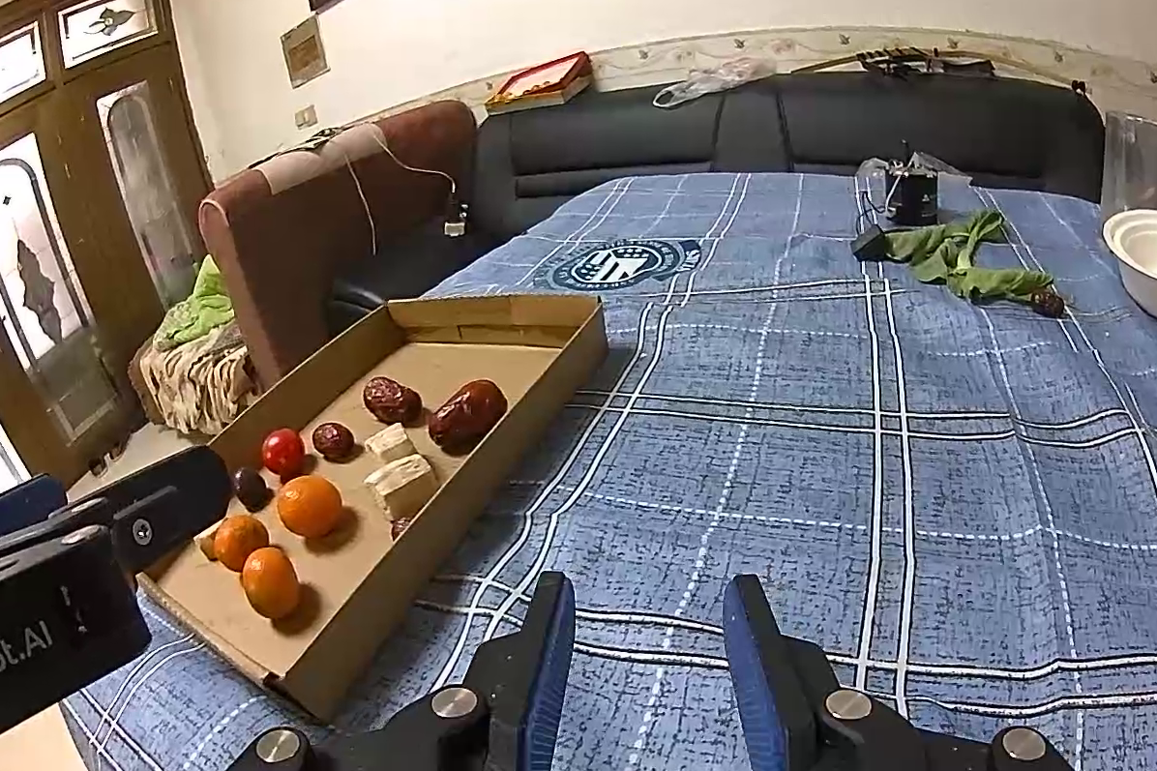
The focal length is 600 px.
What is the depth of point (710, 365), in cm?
36.4
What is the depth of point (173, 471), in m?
0.100
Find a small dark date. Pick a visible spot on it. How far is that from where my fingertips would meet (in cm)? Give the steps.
Where the fingertips would meet: at (647, 600), depth ≈ 12.9 cm
Small dark date: at (477, 407), depth ≈ 32.1 cm
Ahead = object depth - fingertip depth = 32.1 - 12.9 = 19.2 cm
Right of the fingertips ≈ -9.3 cm
Down from the fingertips ≈ -5.2 cm
Straight-line distance = √(ahead² + right² + down²) = √(19.2² + (-9.3)² + (-5.2)²) = 22.0 cm
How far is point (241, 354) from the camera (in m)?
1.565
